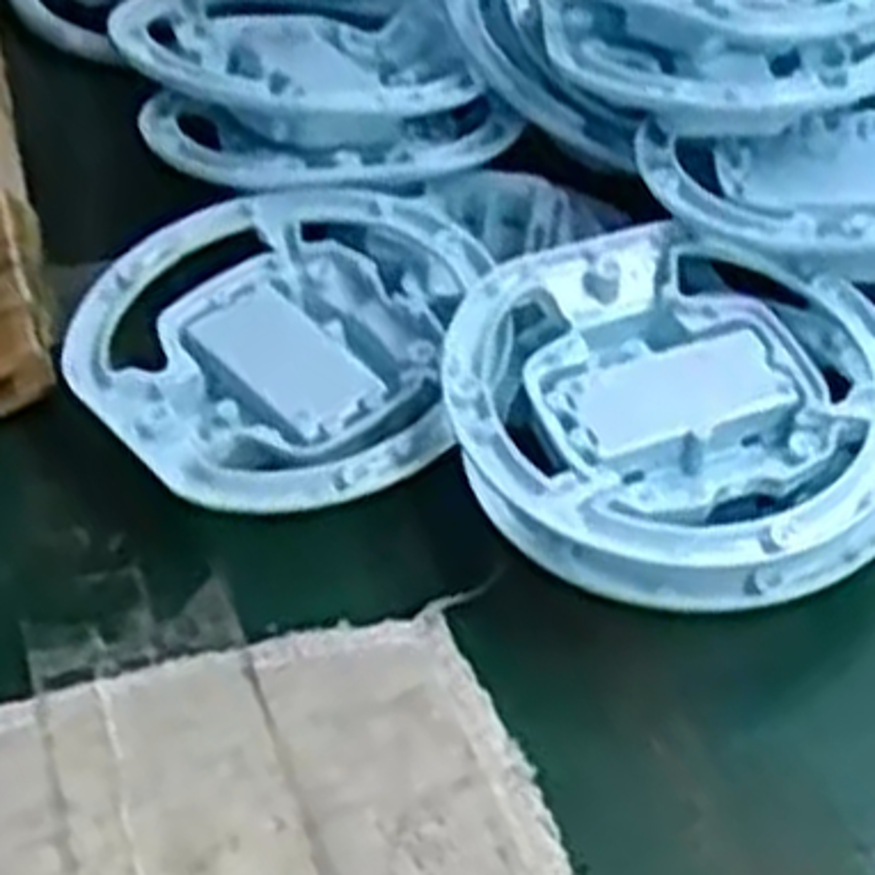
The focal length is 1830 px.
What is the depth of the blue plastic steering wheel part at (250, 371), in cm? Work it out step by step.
Endpoints: (60, 350), (441, 350)
Actual size ≈ 9.2 cm
Size in the image = 441 - 60 = 381 px
Depth = focal length × actual size / size in the image = 1830 × 9.2 / 381 = 44.2 cm
